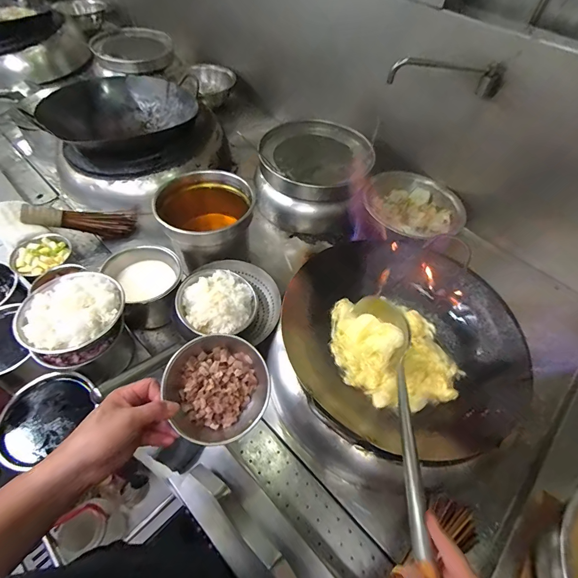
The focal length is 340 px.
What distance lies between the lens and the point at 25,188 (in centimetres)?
115.9

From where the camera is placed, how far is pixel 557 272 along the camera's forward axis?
3.284 feet

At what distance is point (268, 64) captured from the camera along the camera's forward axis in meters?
1.49

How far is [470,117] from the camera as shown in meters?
0.93

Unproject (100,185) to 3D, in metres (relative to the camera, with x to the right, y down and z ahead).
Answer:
(-0.569, -0.312, 1.035)

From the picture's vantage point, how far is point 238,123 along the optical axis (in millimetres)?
1458

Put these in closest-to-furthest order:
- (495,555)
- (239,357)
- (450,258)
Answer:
(239,357)
(495,555)
(450,258)

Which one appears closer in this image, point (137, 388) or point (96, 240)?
point (137, 388)

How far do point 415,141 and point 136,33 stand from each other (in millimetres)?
1315

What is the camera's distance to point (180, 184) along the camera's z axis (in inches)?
33.72

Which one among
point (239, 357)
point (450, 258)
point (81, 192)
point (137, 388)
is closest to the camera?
point (137, 388)

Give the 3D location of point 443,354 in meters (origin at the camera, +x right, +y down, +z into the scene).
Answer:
(0.314, 0.133, 0.699)

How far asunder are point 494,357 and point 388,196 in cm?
62.7

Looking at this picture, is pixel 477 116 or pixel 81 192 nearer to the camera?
pixel 477 116

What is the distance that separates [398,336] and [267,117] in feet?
3.97

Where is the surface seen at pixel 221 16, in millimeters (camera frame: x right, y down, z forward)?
(-330, -1332, 1675)

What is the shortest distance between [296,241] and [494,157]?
60.9 cm

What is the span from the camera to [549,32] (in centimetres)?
86.6

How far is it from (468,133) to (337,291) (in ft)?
2.05

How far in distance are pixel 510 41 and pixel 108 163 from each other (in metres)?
1.09

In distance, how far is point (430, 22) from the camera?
842 millimetres

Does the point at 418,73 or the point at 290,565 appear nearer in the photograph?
the point at 290,565

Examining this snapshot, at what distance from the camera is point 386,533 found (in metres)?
0.60
